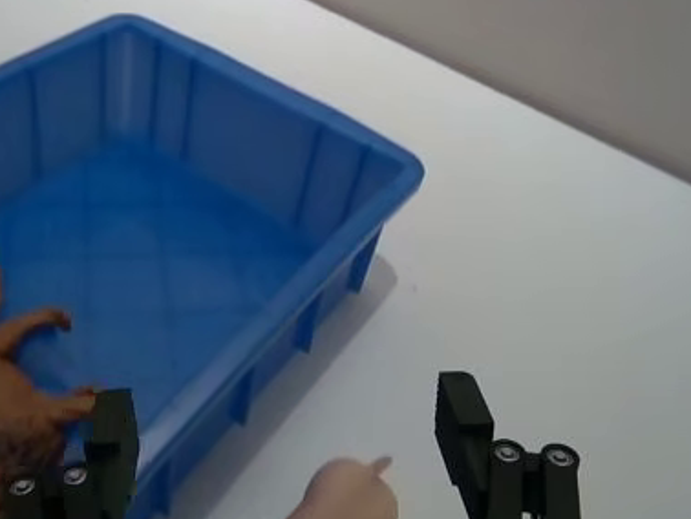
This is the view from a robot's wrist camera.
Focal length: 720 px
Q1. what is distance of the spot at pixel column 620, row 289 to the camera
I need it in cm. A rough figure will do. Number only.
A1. 41

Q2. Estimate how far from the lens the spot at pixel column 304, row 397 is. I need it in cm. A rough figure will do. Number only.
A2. 31

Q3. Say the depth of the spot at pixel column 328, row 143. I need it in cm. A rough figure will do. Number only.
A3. 33

